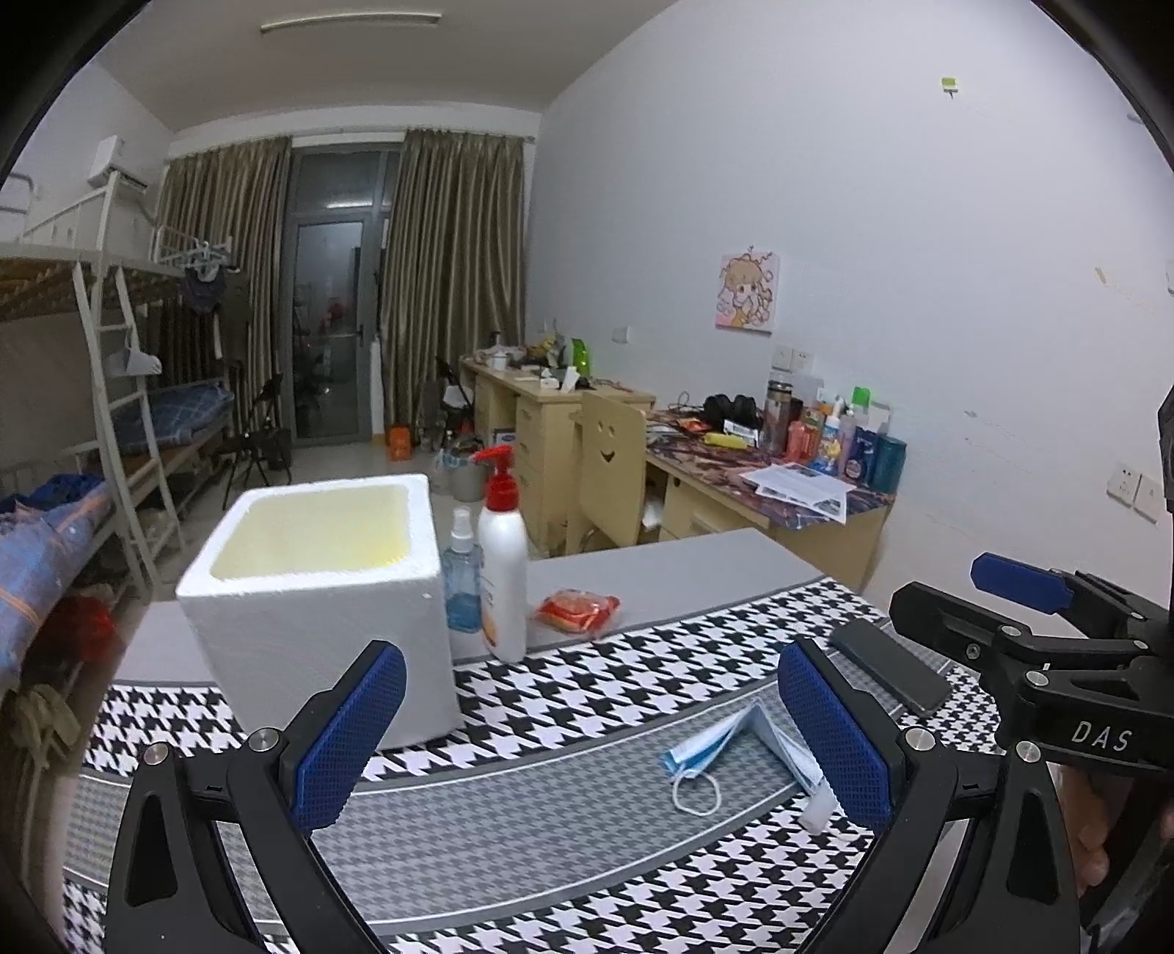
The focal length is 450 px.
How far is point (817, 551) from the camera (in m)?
0.917
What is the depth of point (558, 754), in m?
0.313
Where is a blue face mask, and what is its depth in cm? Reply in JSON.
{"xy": [690, 756], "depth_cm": 29.1}
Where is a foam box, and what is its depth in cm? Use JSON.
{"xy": [275, 594], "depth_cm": 20.7}
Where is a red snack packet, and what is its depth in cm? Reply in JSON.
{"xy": [569, 610], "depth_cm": 45.8}
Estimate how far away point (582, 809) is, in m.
0.268
